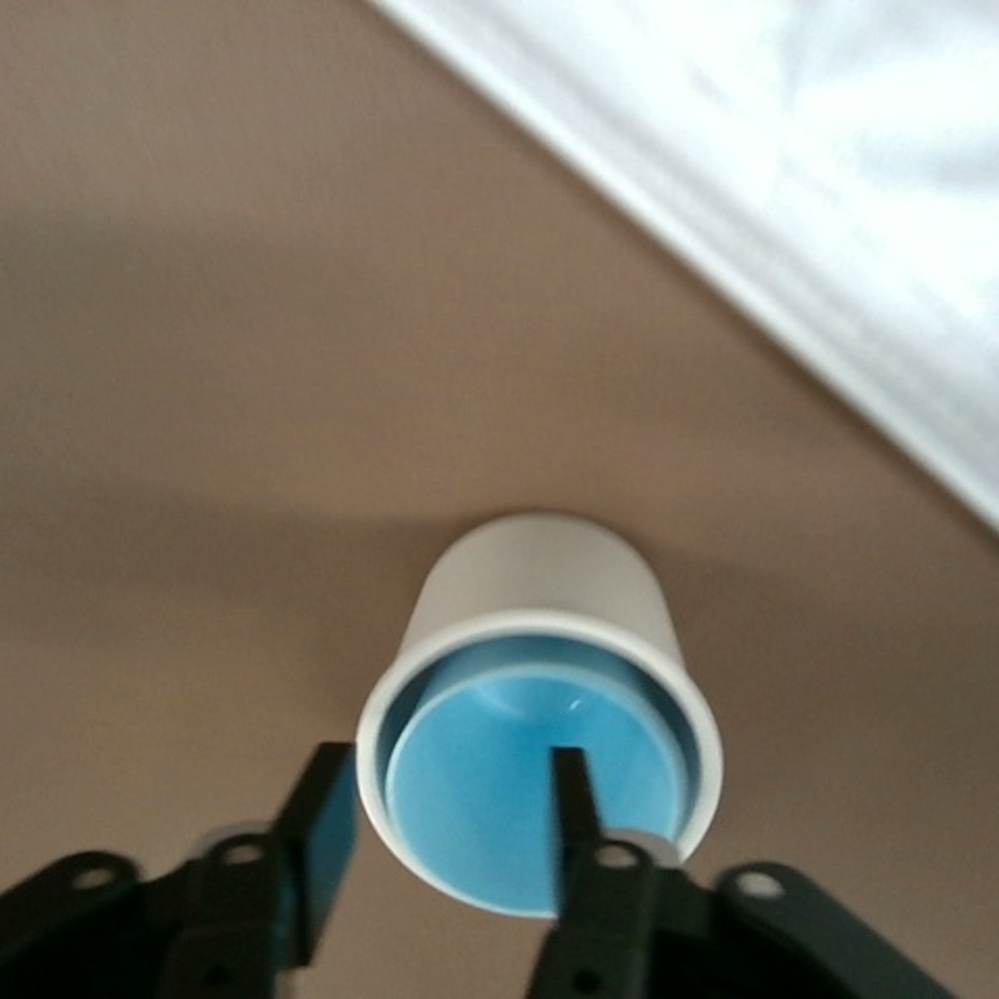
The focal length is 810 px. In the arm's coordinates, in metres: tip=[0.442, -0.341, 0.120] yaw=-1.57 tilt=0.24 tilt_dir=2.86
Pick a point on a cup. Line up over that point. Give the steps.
Cup: pixel (538, 646)
Going straight down, the gripper lands at: (492, 576)
Offset right in the picture ~ 0.018 m
Offset up in the picture ~ 0.016 m, ignoring height (the point only appears below the landing spot because of the viewpoint)
Picture right, in the arm's axes = (cos(yaw), sin(yaw)) = (cos(-1.57), sin(-1.57)) = (0.001, -1.000)
Picture up, in the arm's axes = (-sin(yaw), cos(yaw)) = (1.000, 0.001)
Move = offset right * picture right + offset up * picture up = 0.018 * (0.001, -1.000) + 0.016 * (1.000, 0.001) = (0.016, -0.018) m
Goal = tip + move = (0.442, -0.341) + (0.016, -0.018) = (0.458, -0.359) m
Distance to move = sqrt(0.016**2 + (-0.018)**2) = 0.024 m
Lined up already (within 0.02 m)? 0.024 >= 0.02, so no
